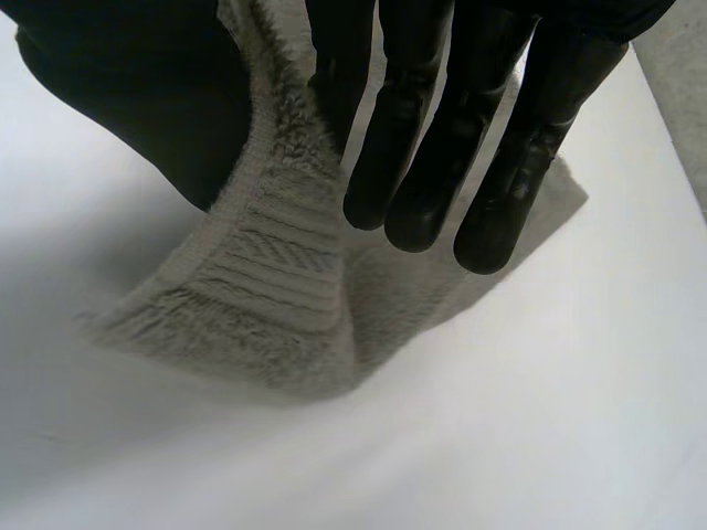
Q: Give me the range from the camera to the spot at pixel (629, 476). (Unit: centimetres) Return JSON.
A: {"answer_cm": 31.9}
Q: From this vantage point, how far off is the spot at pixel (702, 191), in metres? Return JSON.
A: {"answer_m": 0.567}
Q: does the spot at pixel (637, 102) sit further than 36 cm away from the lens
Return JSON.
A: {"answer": true}
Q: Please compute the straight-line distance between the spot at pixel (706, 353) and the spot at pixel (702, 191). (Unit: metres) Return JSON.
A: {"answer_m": 0.239}
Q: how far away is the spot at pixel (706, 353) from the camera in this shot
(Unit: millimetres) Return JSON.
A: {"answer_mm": 451}
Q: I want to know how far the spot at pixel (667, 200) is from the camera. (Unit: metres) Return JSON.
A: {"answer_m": 0.523}
